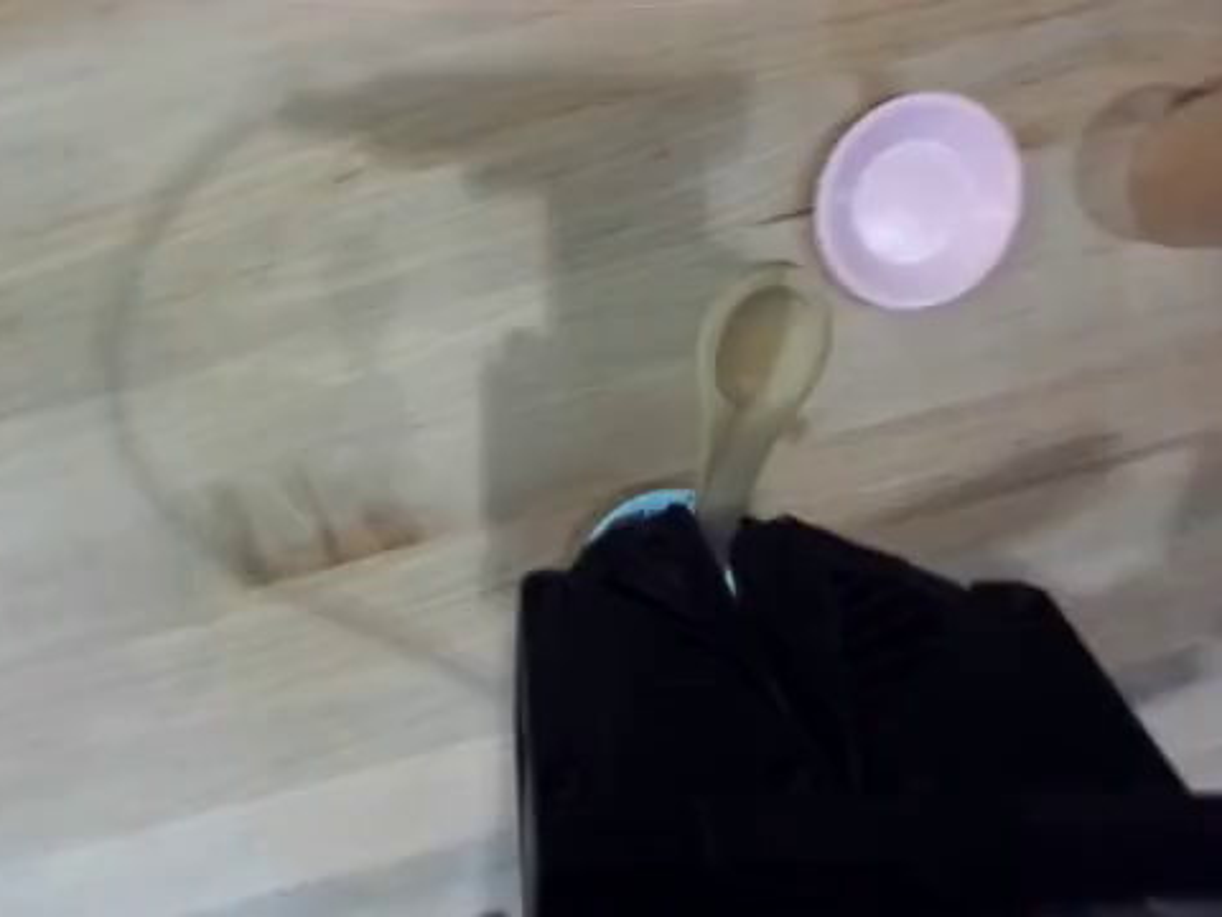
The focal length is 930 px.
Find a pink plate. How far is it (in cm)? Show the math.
Pixel: (920, 197)
Edge pixels: (828, 156), (1008, 246)
Apparent size = √((1008 - 828)² + (246 - 156)²) = 201 px
Real size ≈ 8.1 cm
Depth = focal length · real size / apparent size = 930 · 8.1 / 201 = 37.5 cm
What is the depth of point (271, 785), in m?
0.403
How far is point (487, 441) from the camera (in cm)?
37.7
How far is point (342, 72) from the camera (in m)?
0.343
